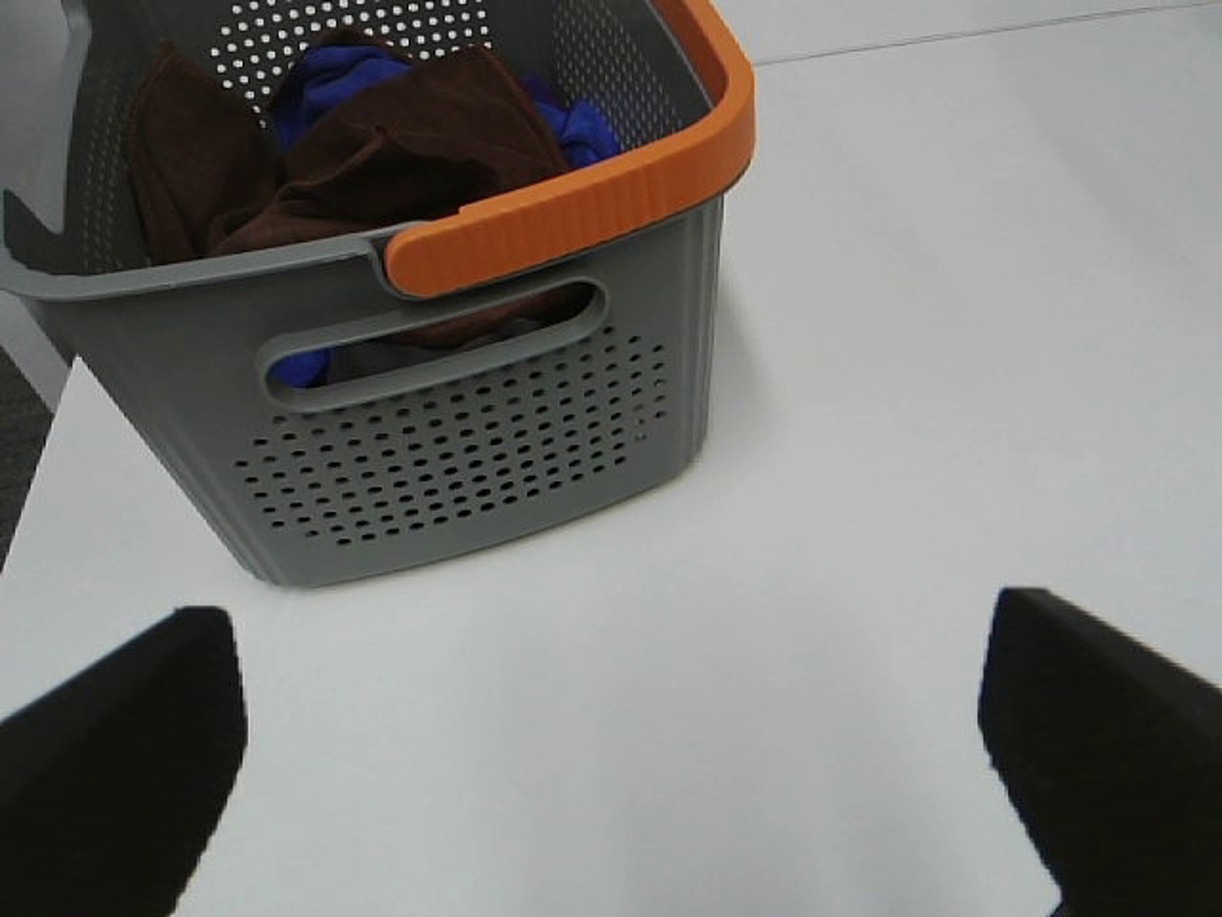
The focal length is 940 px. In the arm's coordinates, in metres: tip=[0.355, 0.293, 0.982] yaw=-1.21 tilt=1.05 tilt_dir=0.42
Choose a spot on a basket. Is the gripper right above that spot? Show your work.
Basket: at (440, 409)
Spot straight below the gripper: below the image
Offset right in the image ≈ -0.073 m
Offset up in the image ≈ 0.173 m
Image right, in the arm's axes = (cos(yaw), sin(yaw)) = (cos(-1.21), sin(-1.21)) = (0.353, -0.936)
Image up, in the arm's axes = (-sin(yaw), cos(yaw)) = (0.936, 0.353)
Move = offset right × image right + offset up × image up = -0.073 × (0.353, -0.936) + 0.173 × (0.936, 0.353) = (0.136, 0.129) m
Target = tip + move = (0.355, 0.293) + (0.136, 0.129) = (0.491, 0.422) m
Length of the move = √(0.136² + 0.129²) = 0.187 m
Lined up (within 0.02 m)? 0.187 ≥ 0.02, so no
